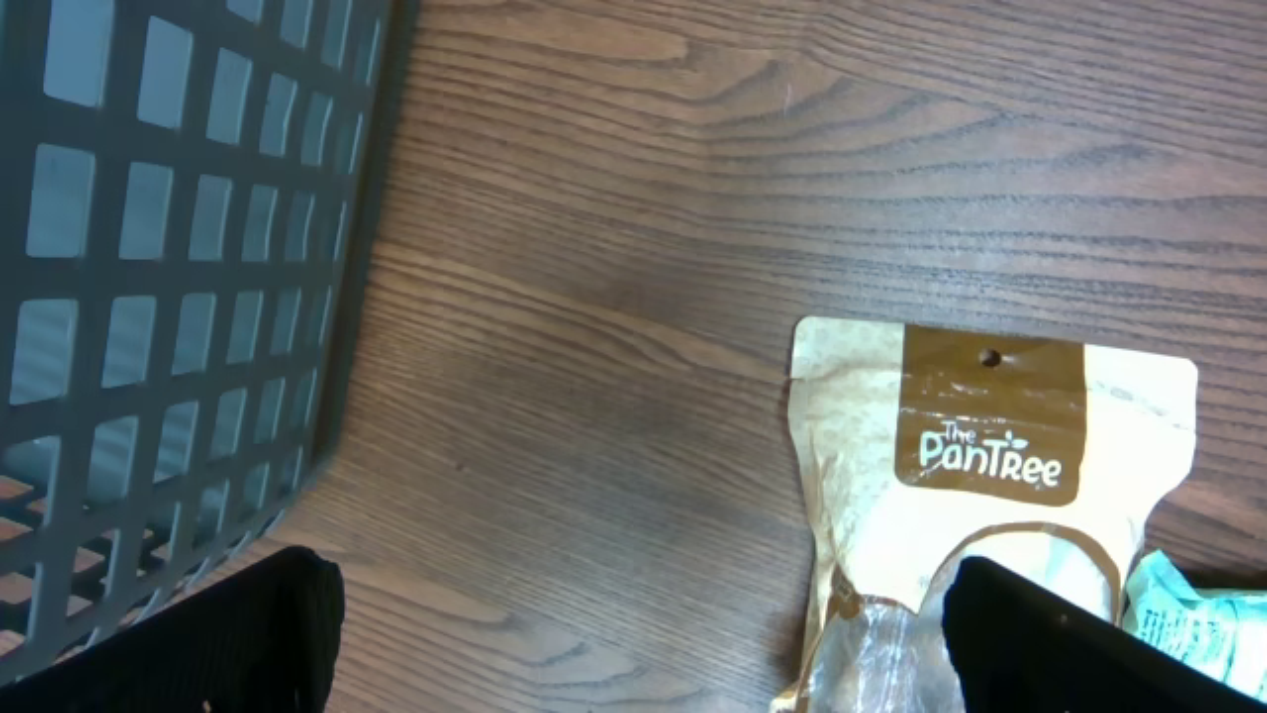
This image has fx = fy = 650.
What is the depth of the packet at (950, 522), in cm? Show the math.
True size ≈ 13.2 cm
Edge pixels: (808, 514), (1144, 534)
Apparent size = sqrt((1144 - 808)^2 + (534 - 514)^2) = 337 px
Depth = focal length * true size / apparent size = 650 * 13.2 / 337 = 25.5 cm
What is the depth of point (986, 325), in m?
0.265
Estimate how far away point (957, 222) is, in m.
0.263
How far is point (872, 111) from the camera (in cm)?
26.5
